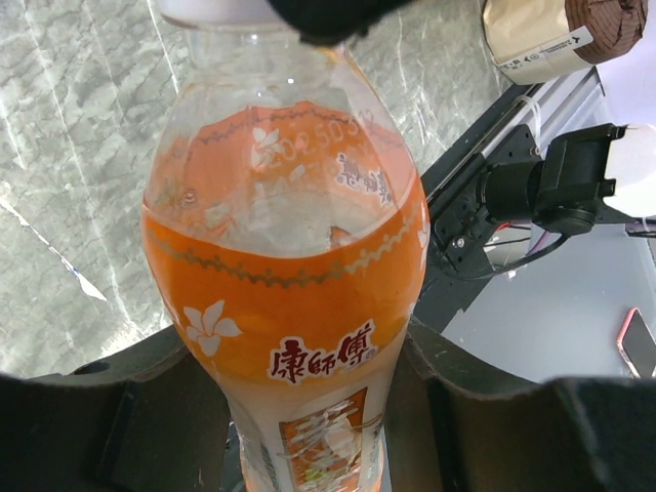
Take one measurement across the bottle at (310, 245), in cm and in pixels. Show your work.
Real size ≈ 5.2 cm
Edges: (145, 245), (426, 245)
Apparent size = 426 - 145 = 281 px
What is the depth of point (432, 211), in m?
0.41
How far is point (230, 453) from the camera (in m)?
0.32
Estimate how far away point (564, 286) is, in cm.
55.7
